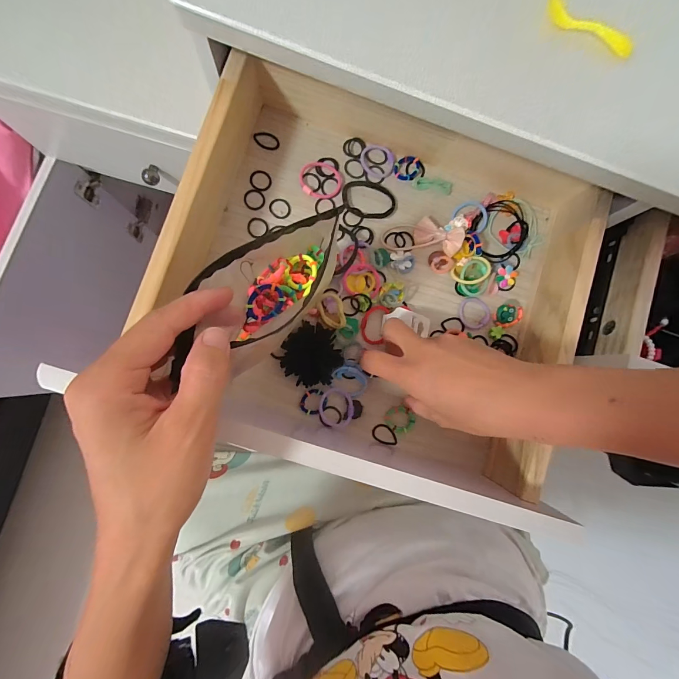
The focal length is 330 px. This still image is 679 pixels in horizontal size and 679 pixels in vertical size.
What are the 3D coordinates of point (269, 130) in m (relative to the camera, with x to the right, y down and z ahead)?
(-0.070, -0.209, 0.329)

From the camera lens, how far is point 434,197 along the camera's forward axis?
0.337 metres

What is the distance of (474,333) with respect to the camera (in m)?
0.330

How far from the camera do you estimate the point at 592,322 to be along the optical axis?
12.57 inches

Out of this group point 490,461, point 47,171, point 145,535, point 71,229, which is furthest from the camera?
point 71,229

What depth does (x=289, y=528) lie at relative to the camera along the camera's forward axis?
0.403 m

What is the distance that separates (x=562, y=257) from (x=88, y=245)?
747mm

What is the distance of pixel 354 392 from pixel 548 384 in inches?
6.27

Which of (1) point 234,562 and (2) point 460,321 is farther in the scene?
(1) point 234,562

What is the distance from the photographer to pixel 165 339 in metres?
0.160

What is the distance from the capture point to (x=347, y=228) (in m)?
0.326

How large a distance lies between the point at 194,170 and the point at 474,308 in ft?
0.926

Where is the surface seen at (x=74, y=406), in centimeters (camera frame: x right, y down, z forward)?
(-11.1, 2.8, 13.7)

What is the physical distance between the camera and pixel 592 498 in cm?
67.7

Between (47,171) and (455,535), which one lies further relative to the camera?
(47,171)

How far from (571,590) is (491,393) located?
77.1 cm

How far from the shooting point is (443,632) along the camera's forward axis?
0.232m

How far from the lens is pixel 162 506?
150mm

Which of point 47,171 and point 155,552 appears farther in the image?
point 47,171

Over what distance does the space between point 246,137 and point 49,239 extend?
17.26 inches

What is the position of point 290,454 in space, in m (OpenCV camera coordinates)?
(-0.034, 0.079, 0.226)

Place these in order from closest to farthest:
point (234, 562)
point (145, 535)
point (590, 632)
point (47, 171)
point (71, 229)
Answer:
point (145, 535) → point (234, 562) → point (47, 171) → point (71, 229) → point (590, 632)

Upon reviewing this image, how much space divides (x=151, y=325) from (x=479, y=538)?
39.1 centimetres
